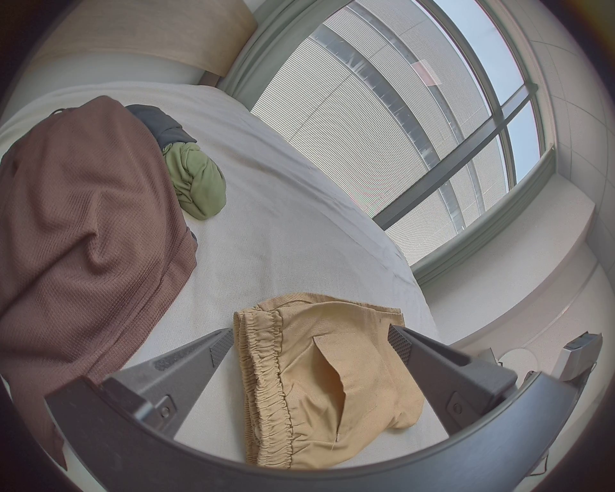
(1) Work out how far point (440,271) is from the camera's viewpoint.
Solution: 61.7 in from the camera.
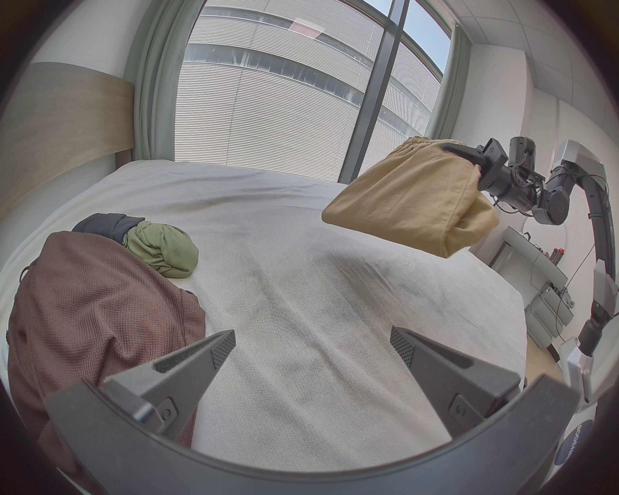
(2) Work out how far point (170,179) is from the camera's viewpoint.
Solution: 19.0 in from the camera.
